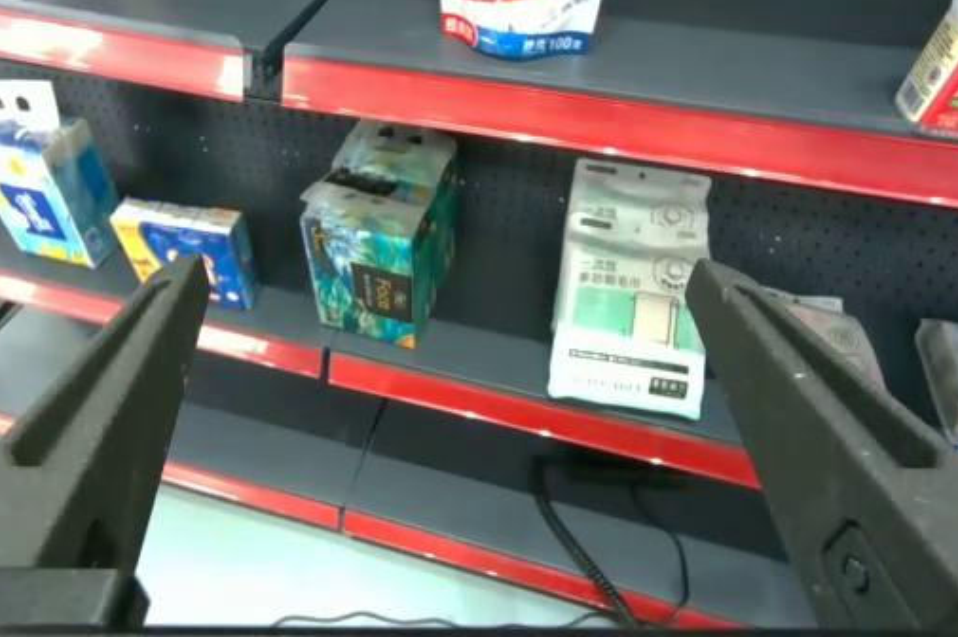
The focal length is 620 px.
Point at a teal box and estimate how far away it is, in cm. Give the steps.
Pixel: (40, 171)
Edges: (18, 123), (89, 266)
Size in pixels = √((89 - 18)² + (266 - 123)²) = 160 px
Physical size ≈ 19.6 cm
Depth = focal length × physical size / size in pixels = 620 × 19.6 / 160 = 76.0 cm
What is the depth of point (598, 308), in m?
0.73
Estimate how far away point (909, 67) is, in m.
0.48
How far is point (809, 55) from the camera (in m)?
0.50
